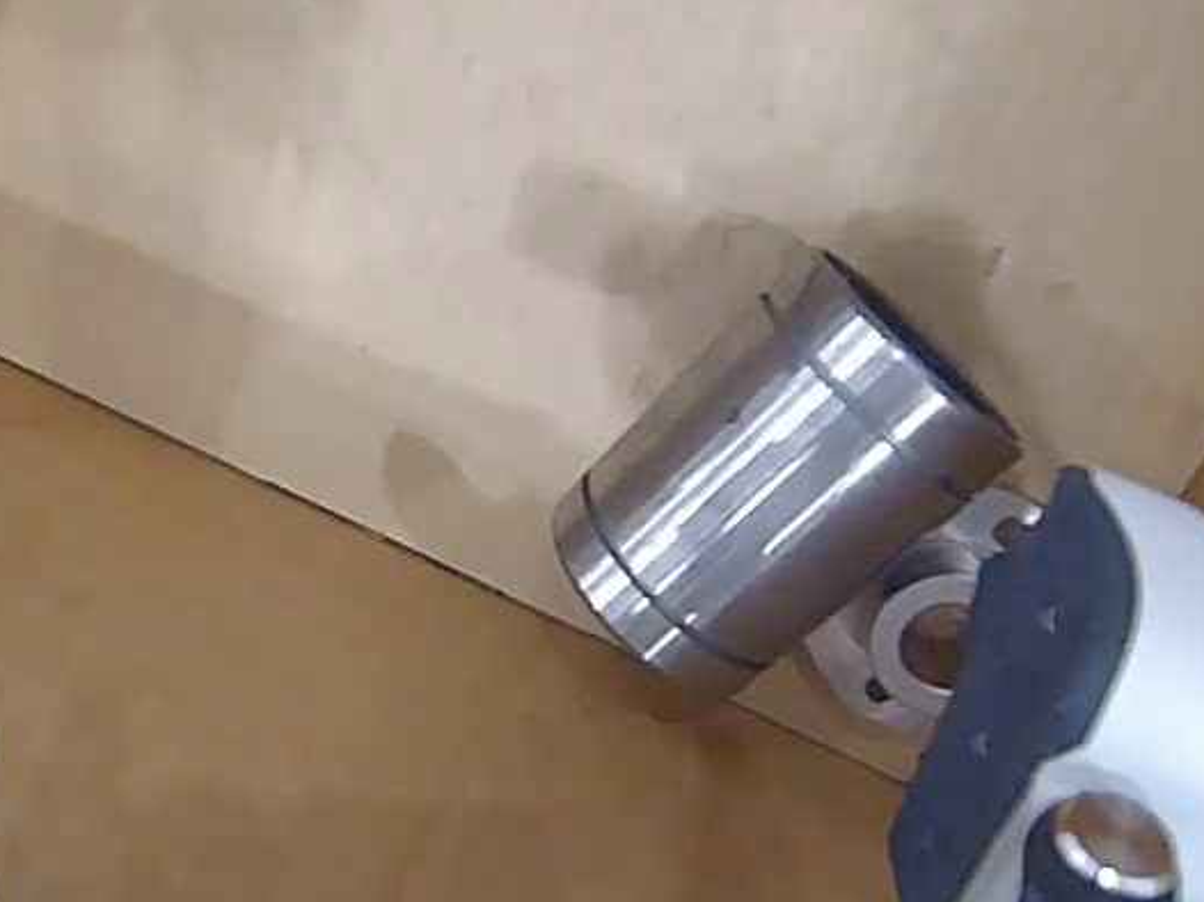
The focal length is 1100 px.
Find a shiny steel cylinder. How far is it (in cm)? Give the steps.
Location: (816, 438)
Endpoints: (606, 628), (928, 342)
Size in the image = √((928 - 606)² + (628 - 342)²) = 431 px
Physical size ≈ 7.3 cm
Distance = focal length × physical size / size in the image = 1100 × 7.3 / 431 = 18.6 cm
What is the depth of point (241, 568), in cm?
23.0
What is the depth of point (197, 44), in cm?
23.8
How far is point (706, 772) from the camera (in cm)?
22.0
